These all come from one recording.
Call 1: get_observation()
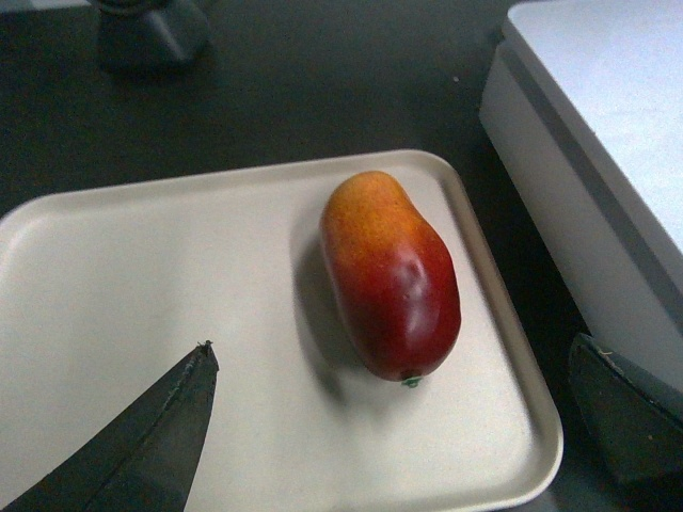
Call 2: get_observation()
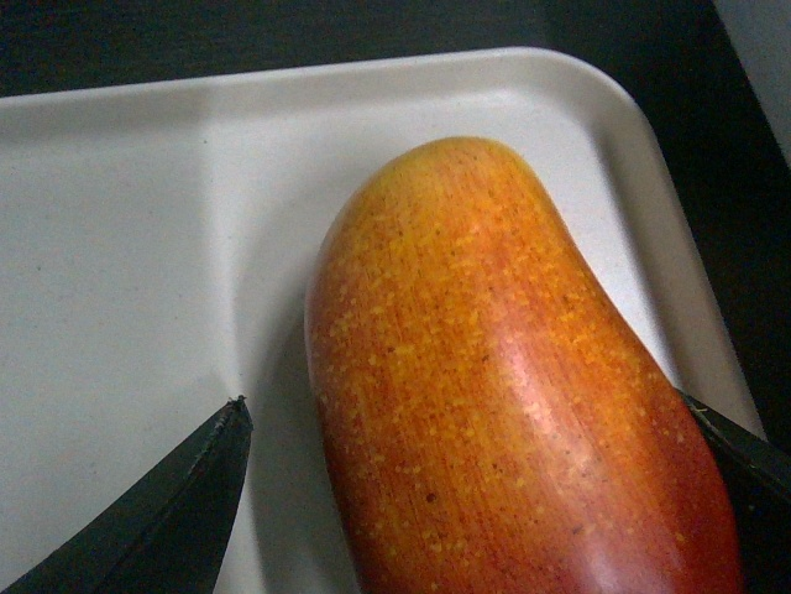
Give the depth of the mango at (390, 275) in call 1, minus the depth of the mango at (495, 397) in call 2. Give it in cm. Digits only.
12.3
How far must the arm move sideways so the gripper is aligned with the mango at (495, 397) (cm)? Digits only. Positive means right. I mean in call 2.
0.2
